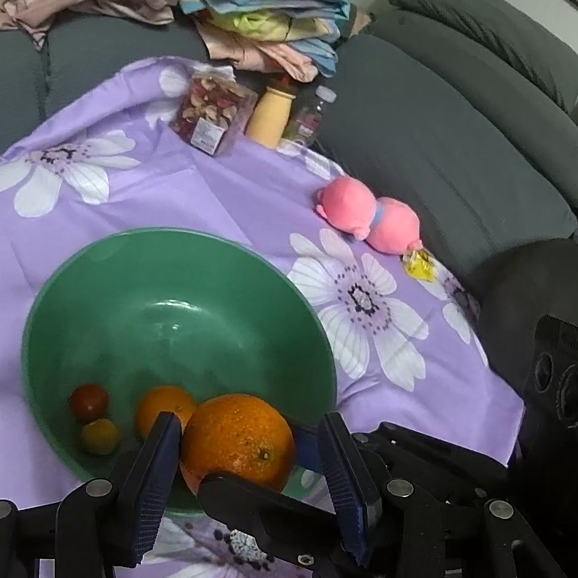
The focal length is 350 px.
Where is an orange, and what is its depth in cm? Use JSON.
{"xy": [238, 441], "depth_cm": 10.4}
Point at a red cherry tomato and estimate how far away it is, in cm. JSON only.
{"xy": [89, 401], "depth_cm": 22.0}
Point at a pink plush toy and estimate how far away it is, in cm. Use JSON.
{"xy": [368, 214], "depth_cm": 49.4}
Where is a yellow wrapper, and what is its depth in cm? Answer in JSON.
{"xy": [420, 266], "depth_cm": 57.4}
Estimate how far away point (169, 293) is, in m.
0.295
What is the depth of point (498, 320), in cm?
51.4
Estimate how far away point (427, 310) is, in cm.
51.5
